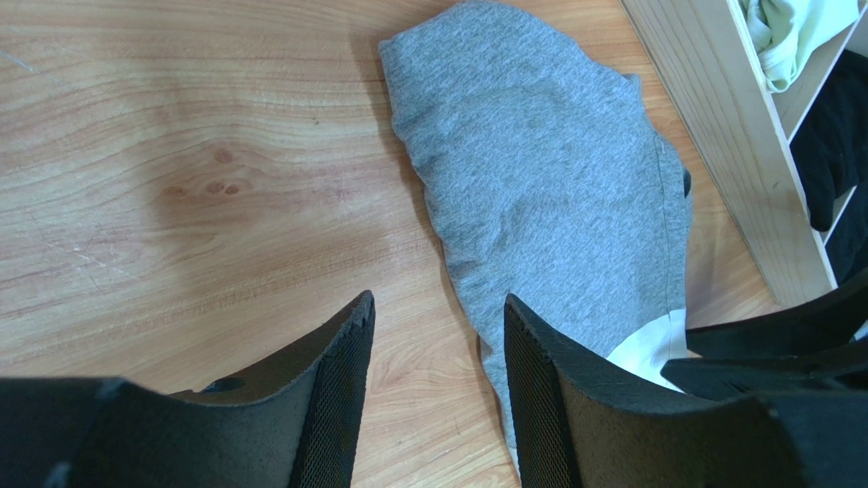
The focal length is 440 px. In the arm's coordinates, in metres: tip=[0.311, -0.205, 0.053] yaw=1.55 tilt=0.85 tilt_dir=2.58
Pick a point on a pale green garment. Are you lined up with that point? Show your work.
Pale green garment: pixel (791, 24)
Where the gripper would land if it went straight down: (384, 276)
Gap right in the image ≈ 0.184 m
Gap up in the image ≈ 0.116 m
Image right, in the arm's axes = (cos(yaw), sin(yaw)) = (cos(1.55), sin(1.55)) = (0.021, 1.000)
Image up, in the arm's axes = (-sin(yaw), cos(yaw)) = (-1.000, 0.021)
Move = gap right · image right + gap up · image up = 0.184 · (0.021, 1.000) + 0.116 · (-1.000, 0.021) = (-0.112, 0.186) m
Target = tip + move = (0.311, -0.205) + (-0.112, 0.186) = (0.199, -0.019) m
Length of the move = √((-0.112)² + 0.186²) = 0.217 m
Lined up (within 0.02 m)? 0.217 ≥ 0.02, so no
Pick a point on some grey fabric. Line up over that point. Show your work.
Grey fabric: pixel (546, 165)
Where the gripper would land if it went straight down: (384, 276)
Gap right in the image ≈ 0.077 m
Gap up in the image ≈ 0.048 m
Image right, in the arm's axes = (cos(yaw), sin(yaw)) = (cos(1.55), sin(1.55)) = (0.021, 1.000)
Image up, in the arm's axes = (-sin(yaw), cos(yaw)) = (-1.000, 0.021)
Move = gap right · image right + gap up · image up = 0.077 · (0.021, 1.000) + 0.048 · (-1.000, 0.021) = (-0.046, 0.078) m
Target = tip + move = (0.311, -0.205) + (-0.046, 0.078) = (0.265, -0.127) m
Length of the move = √((-0.046)² + 0.078²) = 0.091 m
Lined up before the move (within 0.02 m)? 0.091 ≥ 0.02, so no
